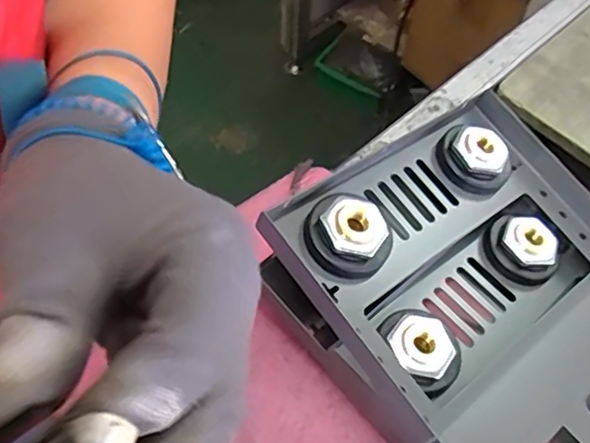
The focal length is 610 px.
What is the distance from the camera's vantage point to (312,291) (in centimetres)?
23.9

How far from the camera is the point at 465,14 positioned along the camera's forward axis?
1080mm

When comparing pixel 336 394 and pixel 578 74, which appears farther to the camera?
pixel 578 74

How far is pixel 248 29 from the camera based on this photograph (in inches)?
59.13

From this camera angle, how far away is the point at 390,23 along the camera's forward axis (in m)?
1.380

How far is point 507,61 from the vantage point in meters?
0.414

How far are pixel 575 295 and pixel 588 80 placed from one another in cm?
18.9

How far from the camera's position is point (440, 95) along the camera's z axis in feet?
1.288

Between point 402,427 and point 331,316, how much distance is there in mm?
50

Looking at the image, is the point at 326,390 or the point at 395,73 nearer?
the point at 326,390

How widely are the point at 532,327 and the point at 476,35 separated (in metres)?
0.906

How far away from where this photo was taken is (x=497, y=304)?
11.50 inches

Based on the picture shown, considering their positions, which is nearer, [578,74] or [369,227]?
[369,227]

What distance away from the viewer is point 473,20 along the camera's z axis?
3.518 feet

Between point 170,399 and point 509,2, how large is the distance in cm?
104.1

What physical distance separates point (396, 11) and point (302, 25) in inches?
8.47

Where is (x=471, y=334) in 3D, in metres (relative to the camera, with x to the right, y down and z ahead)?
(0.081, 0.052, 0.280)

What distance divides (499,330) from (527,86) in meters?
0.205

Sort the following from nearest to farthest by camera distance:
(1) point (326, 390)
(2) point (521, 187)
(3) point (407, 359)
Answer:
(3) point (407, 359) → (1) point (326, 390) → (2) point (521, 187)

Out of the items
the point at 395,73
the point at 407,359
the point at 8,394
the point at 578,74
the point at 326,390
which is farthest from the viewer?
the point at 395,73

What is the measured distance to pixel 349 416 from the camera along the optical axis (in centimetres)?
27.3

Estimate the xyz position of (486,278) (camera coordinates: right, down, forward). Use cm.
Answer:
(9.4, 2.8, 29.7)

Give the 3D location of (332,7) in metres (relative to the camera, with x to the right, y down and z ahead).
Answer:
(0.090, -0.506, 1.441)
